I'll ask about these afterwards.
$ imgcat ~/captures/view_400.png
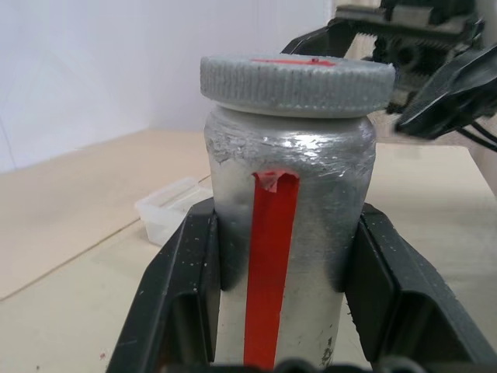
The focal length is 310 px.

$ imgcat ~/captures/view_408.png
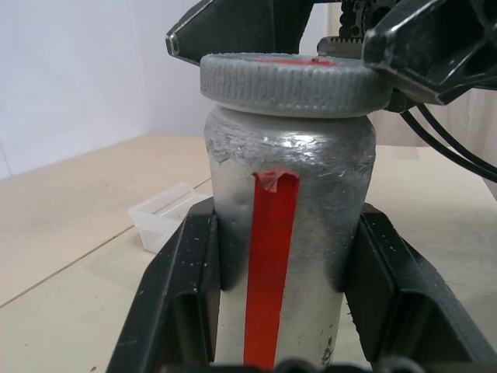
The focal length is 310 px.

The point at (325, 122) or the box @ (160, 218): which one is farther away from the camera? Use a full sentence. Between the point at (325, 122) and the box @ (160, 218), the greater distance from the camera belongs to the box @ (160, 218).
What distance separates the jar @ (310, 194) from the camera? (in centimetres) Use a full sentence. The image puts the jar @ (310, 194) at a depth of 6.4 cm.
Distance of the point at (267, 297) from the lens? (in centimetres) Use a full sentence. The z-distance from the camera to the point at (267, 297) is 7.5 cm.
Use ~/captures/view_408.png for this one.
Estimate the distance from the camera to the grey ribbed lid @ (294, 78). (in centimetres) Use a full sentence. Relative to the camera, the grey ribbed lid @ (294, 78) sits at a depth of 5.7 cm.
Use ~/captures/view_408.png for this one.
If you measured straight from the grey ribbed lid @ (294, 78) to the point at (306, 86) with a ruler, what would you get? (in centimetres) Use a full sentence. As the crow flies, the grey ribbed lid @ (294, 78) to the point at (306, 86) is 0.3 cm.
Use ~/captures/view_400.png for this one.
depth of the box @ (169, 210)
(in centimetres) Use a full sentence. Along the camera's viewing axis, the box @ (169, 210) is 28.4 cm out.
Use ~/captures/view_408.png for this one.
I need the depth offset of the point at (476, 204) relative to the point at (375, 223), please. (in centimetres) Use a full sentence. The range offset of the point at (476, 204) beyond the point at (375, 223) is 27.1 cm.
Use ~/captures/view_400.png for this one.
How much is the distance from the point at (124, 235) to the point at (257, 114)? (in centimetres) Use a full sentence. The straight-line distance between the point at (124, 235) and the point at (257, 114) is 30.5 cm.
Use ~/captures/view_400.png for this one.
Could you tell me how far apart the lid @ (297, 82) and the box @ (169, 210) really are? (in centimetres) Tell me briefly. Straight-line distance, the lid @ (297, 82) to the box @ (169, 210): 24.4 cm.
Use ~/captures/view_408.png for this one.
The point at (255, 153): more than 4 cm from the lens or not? yes
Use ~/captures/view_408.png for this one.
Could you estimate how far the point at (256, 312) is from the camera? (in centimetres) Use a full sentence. Relative to the camera, the point at (256, 312) sits at a depth of 7.7 cm.
